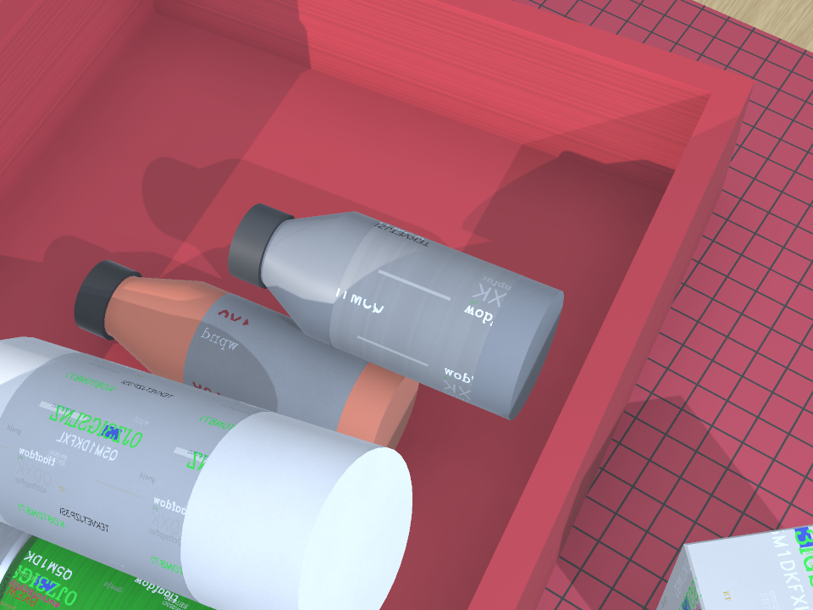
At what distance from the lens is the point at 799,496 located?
511mm

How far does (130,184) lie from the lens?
0.59 metres

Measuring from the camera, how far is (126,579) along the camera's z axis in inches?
16.83

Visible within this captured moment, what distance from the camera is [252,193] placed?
0.59 metres

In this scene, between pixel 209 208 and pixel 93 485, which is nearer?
pixel 93 485

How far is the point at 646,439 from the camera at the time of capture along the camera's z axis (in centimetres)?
52.5

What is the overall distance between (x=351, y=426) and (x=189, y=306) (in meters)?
0.08

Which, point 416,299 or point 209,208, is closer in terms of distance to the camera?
point 416,299

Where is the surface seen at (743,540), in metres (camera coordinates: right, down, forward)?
(0.105, 0.073, 0.411)

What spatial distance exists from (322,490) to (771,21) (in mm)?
1472

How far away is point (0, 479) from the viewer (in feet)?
1.31

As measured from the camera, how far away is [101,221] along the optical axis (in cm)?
58.4

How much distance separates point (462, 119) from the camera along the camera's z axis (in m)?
0.61

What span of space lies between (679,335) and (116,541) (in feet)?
0.87

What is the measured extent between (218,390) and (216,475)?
0.460 feet

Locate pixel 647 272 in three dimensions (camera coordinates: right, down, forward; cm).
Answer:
(8.7, -1.2, 47.8)

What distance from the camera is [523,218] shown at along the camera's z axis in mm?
580

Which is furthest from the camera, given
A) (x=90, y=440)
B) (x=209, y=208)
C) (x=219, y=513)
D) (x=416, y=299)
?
(x=209, y=208)

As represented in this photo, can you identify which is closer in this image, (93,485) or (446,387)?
(93,485)

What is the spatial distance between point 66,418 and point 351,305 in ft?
0.38

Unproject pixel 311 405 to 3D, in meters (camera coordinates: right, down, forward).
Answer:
(-0.035, 0.037, 0.490)

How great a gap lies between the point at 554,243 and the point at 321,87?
13.8 cm

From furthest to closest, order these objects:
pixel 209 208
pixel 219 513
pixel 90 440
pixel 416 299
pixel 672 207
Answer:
pixel 209 208 > pixel 672 207 > pixel 416 299 > pixel 90 440 > pixel 219 513
